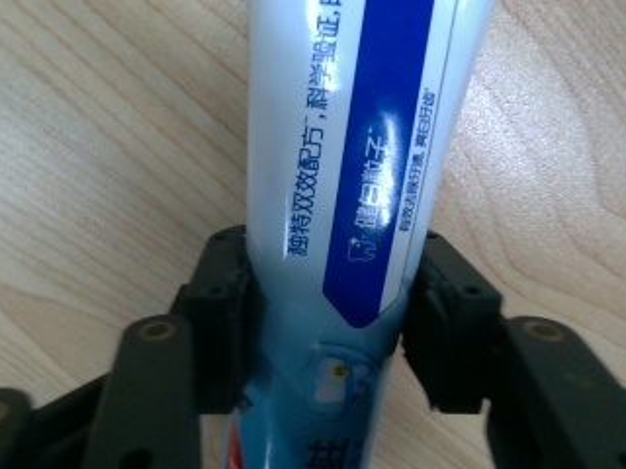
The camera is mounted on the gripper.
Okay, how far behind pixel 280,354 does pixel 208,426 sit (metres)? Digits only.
0.04
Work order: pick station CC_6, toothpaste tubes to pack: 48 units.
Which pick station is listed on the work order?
CC_6
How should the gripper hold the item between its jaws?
Grip it gently but firmly, so that it doesn't slip or get its contents squeezed out.
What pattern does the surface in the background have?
Light wood grain
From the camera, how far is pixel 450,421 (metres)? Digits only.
0.13
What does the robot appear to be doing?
Grasping a tube of toothpaste
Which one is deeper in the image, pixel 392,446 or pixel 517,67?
pixel 392,446
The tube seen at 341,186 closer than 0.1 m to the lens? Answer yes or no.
yes
